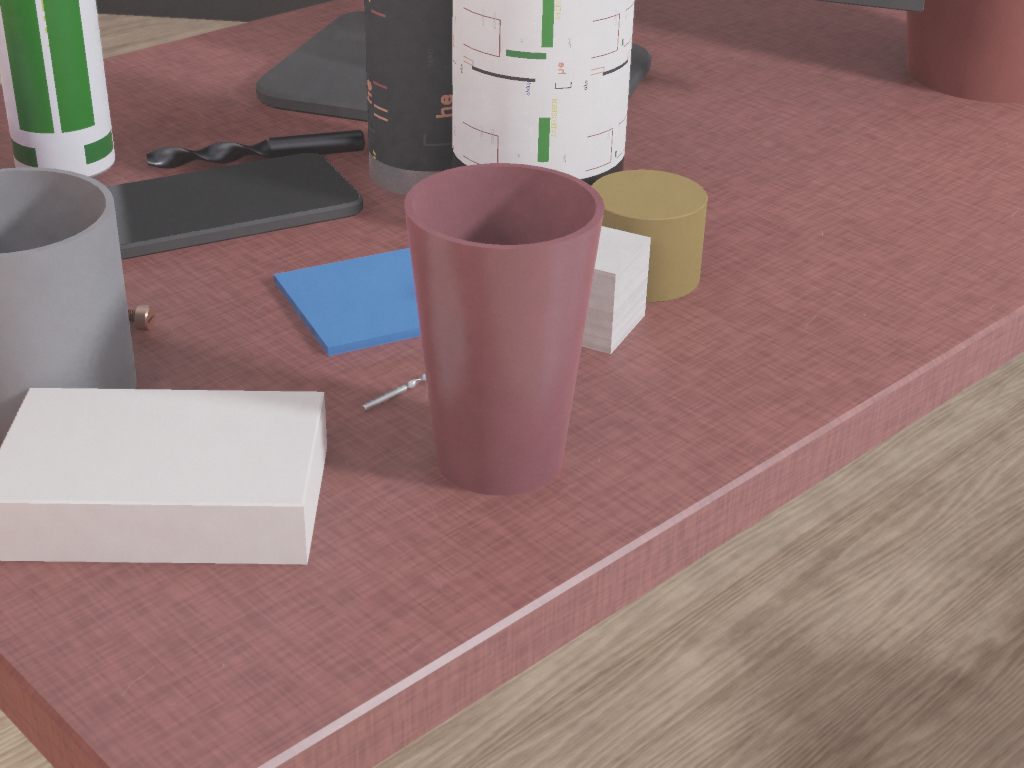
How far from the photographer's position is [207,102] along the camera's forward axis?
929 mm

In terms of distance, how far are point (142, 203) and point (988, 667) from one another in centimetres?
134.2

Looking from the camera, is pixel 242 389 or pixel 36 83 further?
pixel 36 83

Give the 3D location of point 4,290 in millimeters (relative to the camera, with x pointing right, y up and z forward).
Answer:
(-191, 35, 576)

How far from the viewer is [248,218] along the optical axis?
2.542ft

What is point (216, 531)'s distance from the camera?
1.782ft

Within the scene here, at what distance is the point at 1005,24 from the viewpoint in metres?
0.922

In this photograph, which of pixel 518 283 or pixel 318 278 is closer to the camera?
pixel 518 283

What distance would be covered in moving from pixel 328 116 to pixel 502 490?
1.301ft

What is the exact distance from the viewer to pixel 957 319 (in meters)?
0.718

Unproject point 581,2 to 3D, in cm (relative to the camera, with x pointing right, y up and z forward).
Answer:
(3.2, 17.5, 70.0)

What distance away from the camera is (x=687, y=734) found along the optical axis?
170.6 centimetres

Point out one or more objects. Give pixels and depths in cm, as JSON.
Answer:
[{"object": "phone", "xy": [230, 203], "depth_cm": 78.9}]

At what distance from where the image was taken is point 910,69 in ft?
3.254

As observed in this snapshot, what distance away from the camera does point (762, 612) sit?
1.886 meters

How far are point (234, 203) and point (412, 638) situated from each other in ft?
1.123

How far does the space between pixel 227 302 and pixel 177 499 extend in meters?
0.196

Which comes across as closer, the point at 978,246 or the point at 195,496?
the point at 195,496
